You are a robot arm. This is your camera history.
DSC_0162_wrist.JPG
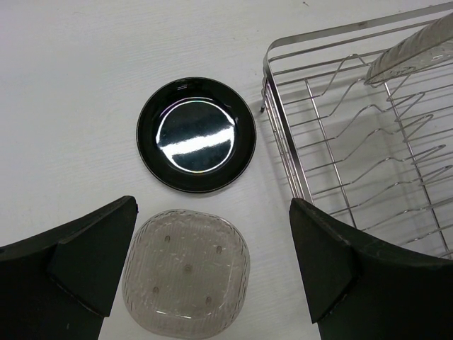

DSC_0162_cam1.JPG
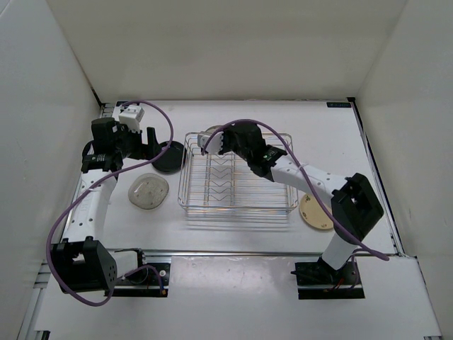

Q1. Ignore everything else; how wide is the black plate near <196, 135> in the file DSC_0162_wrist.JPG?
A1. around 15.0 cm

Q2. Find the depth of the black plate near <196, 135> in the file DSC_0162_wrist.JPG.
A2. around 36.0 cm

